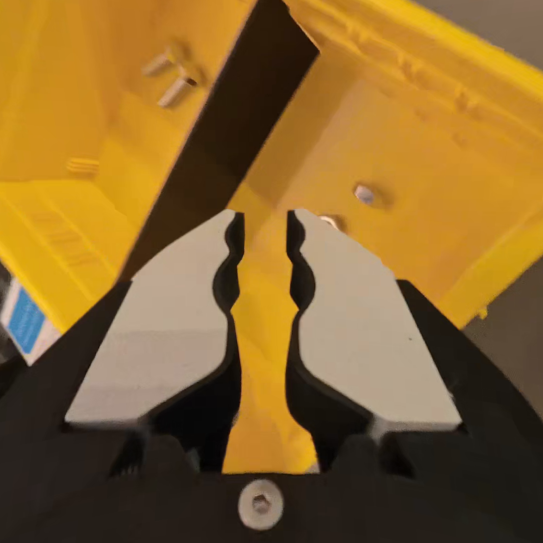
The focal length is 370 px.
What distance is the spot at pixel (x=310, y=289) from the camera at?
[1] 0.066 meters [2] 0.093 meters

[2] 0.093 meters

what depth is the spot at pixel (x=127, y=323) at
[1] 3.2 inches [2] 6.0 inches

[1] 3.2 inches

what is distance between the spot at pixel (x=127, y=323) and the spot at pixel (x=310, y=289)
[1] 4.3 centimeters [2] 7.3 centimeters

[1] 4.3 centimeters

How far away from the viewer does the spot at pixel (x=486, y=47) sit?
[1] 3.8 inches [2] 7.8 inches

[1] 3.8 inches

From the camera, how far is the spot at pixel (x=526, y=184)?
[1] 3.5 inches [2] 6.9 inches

[2] 6.9 inches

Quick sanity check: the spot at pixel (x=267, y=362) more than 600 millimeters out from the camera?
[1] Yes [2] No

[2] No

